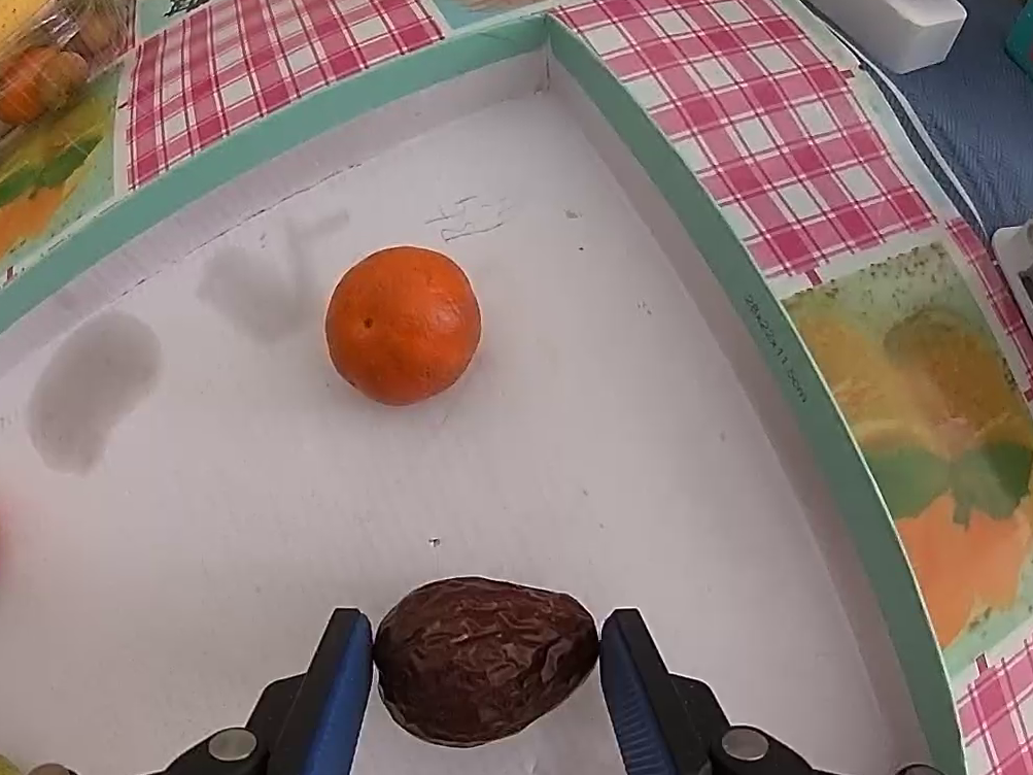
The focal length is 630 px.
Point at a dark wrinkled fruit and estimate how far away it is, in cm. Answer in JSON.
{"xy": [474, 660], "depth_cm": 11.0}
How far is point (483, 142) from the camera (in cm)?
17.0
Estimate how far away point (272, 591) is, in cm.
15.0
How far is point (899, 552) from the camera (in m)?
0.107
